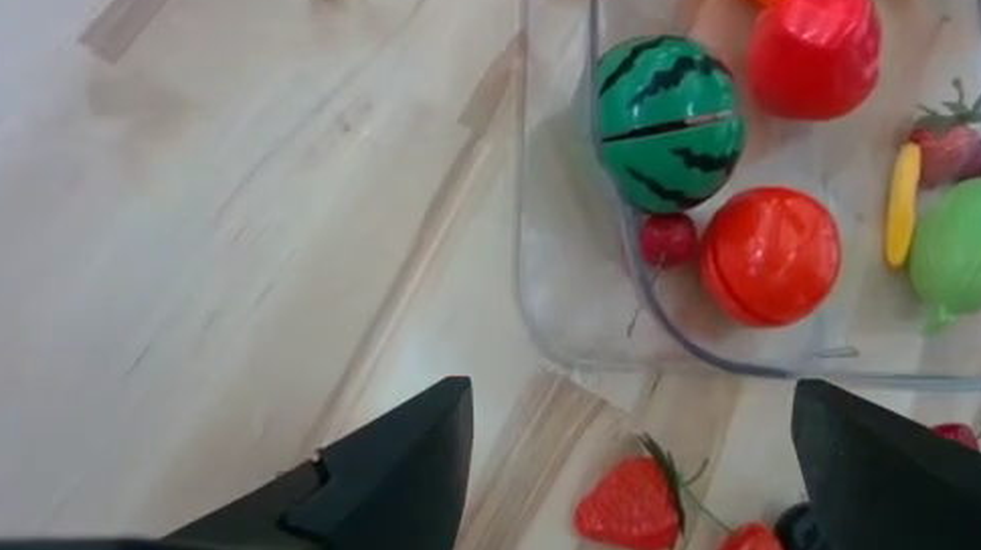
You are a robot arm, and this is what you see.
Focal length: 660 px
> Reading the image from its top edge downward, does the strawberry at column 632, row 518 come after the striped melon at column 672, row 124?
Yes.
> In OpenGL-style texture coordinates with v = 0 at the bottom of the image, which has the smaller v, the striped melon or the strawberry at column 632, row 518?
The strawberry.
